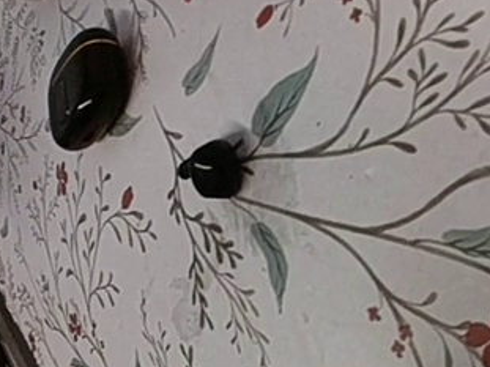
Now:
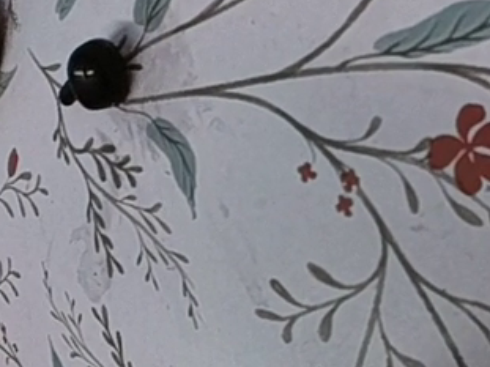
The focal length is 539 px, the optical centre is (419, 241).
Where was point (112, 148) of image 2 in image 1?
[219, 229]
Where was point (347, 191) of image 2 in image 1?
[402, 339]
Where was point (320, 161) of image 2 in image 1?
[385, 309]
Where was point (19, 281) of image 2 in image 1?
[117, 295]
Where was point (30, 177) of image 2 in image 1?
[142, 218]
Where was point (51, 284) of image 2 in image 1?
[146, 310]
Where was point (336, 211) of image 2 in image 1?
[390, 351]
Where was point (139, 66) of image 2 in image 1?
[251, 172]
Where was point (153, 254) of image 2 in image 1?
[241, 326]
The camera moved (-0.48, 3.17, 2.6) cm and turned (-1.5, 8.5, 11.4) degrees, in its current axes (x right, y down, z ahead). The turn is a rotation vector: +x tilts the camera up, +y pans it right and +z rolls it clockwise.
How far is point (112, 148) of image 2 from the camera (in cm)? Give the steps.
Same point in image 1: (219, 229)
Lens distortion: too large to triangulate
Depth ≈ 12.5 cm
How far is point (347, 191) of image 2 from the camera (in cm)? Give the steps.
Same point in image 1: (402, 339)
Lens distortion: small
With the camera's turn undone = (402, 339) rotated by (1.5, -8.5, -11.4) degrees = (340, 335)
Shift in y = 335 - 191 = 144 px
Pixels from centre = 335 - 241 = 94 px
Depth = (focal length * move down - pixels from centre * move ahead) / shift = (539 * 3.17 - 94 * 2.6) / 144 = (1708.63 - 244.4) / 144 = 1464.23 / 144 = 10.2 cm
